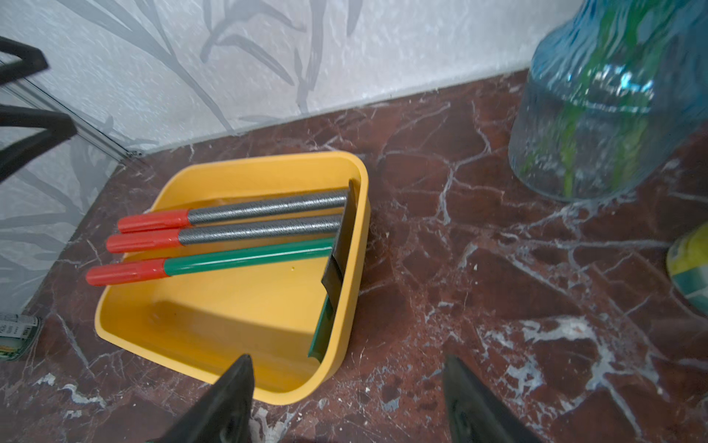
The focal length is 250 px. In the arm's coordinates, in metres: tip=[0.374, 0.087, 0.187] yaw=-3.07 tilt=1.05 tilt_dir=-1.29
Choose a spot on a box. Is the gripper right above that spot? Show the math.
Box: pixel (126, 337)
Where the gripper would land: (411, 379)
Gap right in the image ≈ -0.330 m
Gap up in the image ≈ 0.041 m
Image right, in the arm's axes = (cos(yaw), sin(yaw)) = (cos(-3.07), sin(-3.07)) = (-0.997, -0.072)
Image up, in the arm's axes = (-sin(yaw), cos(yaw)) = (0.072, -0.997)
Move = gap right × image right + gap up × image up = -0.330 × (-0.997, -0.072) + 0.041 × (0.072, -0.997) = (0.332, -0.017) m
New position = tip + move = (0.374, 0.087) + (0.332, -0.017) = (0.706, 0.070) m
Length of the move = √(0.332² + (-0.017)²) = 0.332 m
Lined up (within 0.02 m)? 0.332 ≥ 0.02, so no
